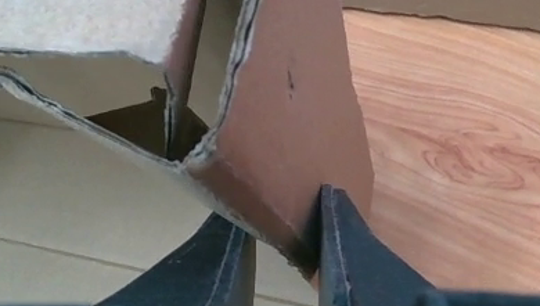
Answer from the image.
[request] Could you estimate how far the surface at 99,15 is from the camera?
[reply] 3.2 inches.
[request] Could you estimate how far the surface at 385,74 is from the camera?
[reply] 11.7 inches.
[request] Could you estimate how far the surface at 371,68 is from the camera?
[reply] 11.8 inches.
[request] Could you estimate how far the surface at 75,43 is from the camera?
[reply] 3.1 inches.
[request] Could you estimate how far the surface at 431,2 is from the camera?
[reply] 11.5 inches.
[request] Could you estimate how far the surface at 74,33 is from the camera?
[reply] 3.1 inches.
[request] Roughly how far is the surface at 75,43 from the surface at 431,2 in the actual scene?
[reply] 9.7 inches.
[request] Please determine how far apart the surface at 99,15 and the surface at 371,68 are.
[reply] 9.2 inches.
